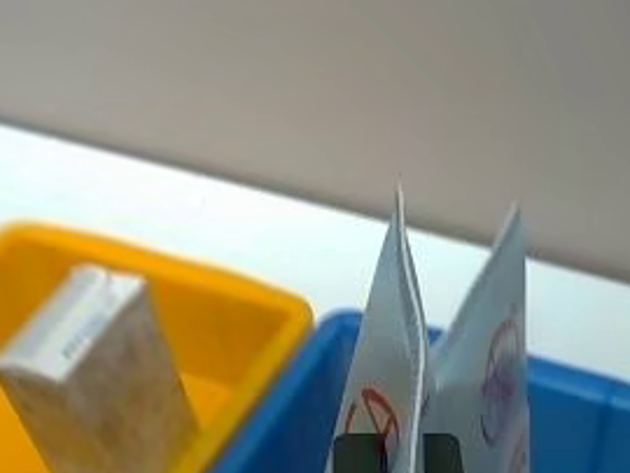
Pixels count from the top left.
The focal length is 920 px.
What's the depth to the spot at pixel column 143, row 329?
approx. 386 millimeters
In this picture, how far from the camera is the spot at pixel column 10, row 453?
approx. 457 millimeters
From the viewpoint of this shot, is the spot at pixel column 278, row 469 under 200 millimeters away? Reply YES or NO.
NO
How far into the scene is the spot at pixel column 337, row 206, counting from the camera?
approx. 594 millimeters
